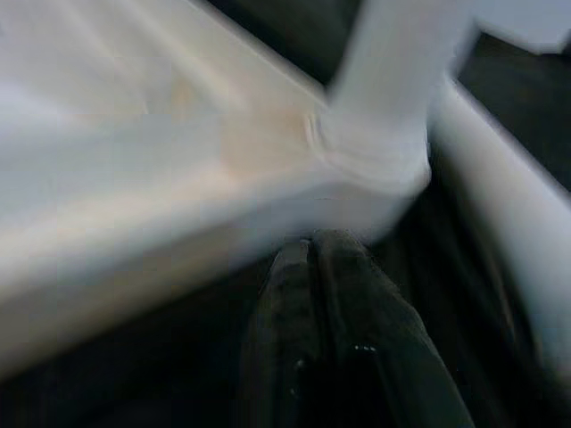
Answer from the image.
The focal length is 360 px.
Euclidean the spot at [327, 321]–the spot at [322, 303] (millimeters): 4
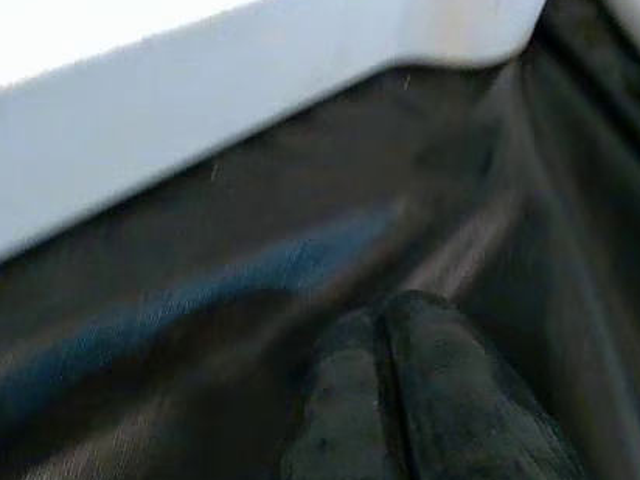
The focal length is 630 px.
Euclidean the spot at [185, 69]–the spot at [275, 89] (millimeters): 26
